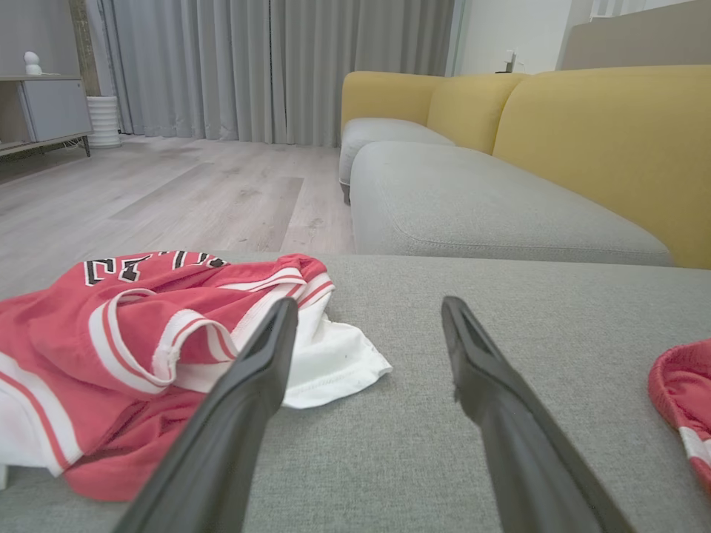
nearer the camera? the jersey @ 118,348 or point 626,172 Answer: jersey @ 118,348
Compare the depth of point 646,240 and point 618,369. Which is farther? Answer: point 646,240
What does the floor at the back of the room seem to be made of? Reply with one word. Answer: Wood
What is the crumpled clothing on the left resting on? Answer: It is lying on a grey fabric-covered surface.
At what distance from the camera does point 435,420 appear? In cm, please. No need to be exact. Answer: 21
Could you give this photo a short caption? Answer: A two-fingered gripper reaches over a grey cushioned surface with red and white clothing in a living room.
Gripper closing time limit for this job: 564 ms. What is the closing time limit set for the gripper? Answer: 564 ms
